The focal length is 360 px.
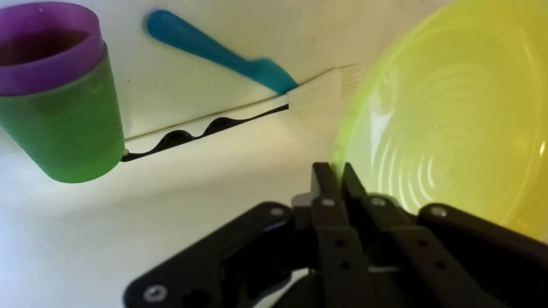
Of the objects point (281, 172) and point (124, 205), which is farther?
point (281, 172)

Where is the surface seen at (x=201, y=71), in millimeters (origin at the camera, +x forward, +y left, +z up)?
(306, 62, 70)

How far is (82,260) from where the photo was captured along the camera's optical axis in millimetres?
337

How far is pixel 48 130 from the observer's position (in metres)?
0.211

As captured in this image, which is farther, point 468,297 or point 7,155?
point 7,155

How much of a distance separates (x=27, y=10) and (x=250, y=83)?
17.5 centimetres

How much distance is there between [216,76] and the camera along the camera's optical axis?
1.033 ft

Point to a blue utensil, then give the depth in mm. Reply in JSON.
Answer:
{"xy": [212, 49], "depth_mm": 298}

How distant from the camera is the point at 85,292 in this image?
358 millimetres

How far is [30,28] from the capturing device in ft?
0.745

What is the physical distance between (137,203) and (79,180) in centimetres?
9.7

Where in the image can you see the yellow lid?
(460,114)

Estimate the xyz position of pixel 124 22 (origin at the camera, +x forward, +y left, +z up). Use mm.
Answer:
(258, 107, 94)

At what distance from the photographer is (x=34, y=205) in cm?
29.1

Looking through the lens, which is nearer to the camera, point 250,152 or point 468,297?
point 468,297

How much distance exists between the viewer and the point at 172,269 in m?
0.092

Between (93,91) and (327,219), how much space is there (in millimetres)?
166

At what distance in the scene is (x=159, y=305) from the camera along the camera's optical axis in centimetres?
8.1

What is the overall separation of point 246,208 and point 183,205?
7.5cm
